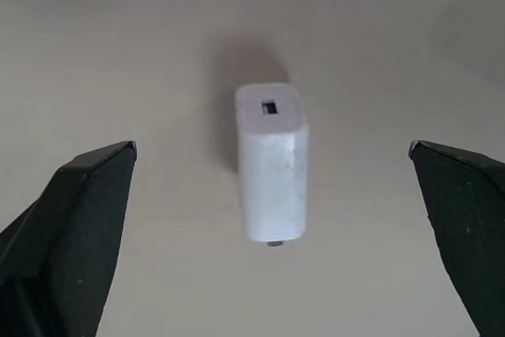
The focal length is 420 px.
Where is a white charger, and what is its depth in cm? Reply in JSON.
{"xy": [273, 164], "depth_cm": 12.9}
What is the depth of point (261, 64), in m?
0.150
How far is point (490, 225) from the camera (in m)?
0.073
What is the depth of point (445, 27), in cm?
14.7
